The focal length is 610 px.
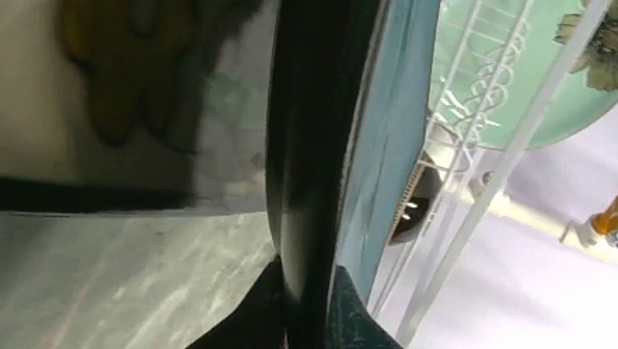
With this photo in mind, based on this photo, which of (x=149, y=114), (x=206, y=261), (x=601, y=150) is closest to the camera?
(x=149, y=114)

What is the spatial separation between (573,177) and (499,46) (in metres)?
0.395

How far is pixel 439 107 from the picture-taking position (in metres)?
0.561

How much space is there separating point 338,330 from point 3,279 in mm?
78

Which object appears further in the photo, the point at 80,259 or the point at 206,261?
the point at 206,261

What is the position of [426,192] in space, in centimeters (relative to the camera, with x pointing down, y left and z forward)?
(1.8, -11.2, 56.7)

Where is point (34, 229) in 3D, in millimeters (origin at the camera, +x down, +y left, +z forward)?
(12, 60, 134)

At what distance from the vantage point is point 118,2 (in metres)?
0.105

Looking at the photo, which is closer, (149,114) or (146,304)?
(149,114)

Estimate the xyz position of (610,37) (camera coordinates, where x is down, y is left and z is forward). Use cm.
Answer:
(-11.9, -26.2, 51.8)

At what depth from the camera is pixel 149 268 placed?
20.7 cm

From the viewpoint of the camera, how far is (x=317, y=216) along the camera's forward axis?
0.096m

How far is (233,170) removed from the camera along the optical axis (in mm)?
180

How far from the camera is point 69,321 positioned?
16.8 cm

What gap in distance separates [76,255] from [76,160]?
0.217 ft

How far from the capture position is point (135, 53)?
0.372ft

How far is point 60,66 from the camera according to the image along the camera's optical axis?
0.091m

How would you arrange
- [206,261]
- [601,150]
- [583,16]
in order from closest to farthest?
1. [206,261]
2. [583,16]
3. [601,150]

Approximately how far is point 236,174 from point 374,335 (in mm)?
97

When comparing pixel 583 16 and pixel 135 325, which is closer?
pixel 135 325

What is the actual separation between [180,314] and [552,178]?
0.711m

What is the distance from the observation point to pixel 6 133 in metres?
0.081

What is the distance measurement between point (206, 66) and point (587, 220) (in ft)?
2.616
